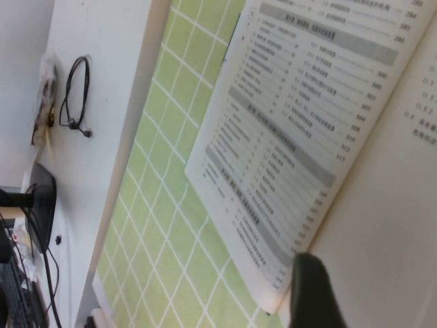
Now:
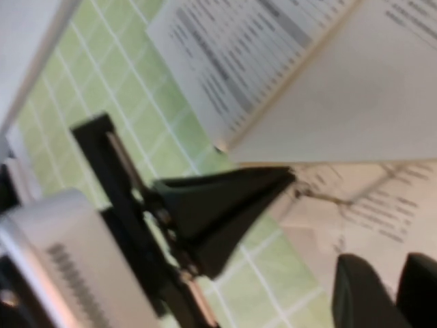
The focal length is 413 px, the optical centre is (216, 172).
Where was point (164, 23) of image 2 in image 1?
[197, 163]
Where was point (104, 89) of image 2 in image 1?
[159, 232]
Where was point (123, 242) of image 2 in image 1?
out of view
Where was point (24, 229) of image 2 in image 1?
out of view
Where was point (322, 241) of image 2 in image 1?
out of view
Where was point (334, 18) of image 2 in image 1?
[352, 147]
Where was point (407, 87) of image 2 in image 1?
out of view
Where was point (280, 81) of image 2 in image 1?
[313, 227]
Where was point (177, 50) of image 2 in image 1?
[210, 191]
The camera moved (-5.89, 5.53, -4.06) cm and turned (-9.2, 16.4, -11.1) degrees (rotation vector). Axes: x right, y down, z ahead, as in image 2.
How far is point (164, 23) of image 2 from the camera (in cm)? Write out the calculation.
In image 1: (197, 163)
Lens distortion: small
Without the rotation = (197, 163) rotated by (9.2, -16.4, 11.1) degrees = (82, 78)
Parallax in x = 82 − 164 = -82 px
Pixels from centre = 82 − 216 = -134 px
Depth = (focal length × move right − pixels from centre × move ahead) / parallax = (413 × (-5.89) − (-134) × (-4.06)) / (-82) = (-2432.57 − 544.04) / (-82) = -2976.61 / (-82) = 36.3 cm
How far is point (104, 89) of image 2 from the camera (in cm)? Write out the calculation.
In image 1: (159, 232)
Lens distortion: small
Without the rotation = (159, 232) rotated by (9.2, -16.4, 11.1) degrees = (26, 142)
Parallax in x = 26 − 104 = -78 px
Pixels from centre = 26 − 216 = -190 px
Depth = (focal length × move right − pixels from centre × move ahead) / parallax = (413 × (-5.89) − (-190) × (-4.06)) / (-78) = (-2432.57 − 771.4) / (-78) = -3203.97 / (-78) = 41.1 cm
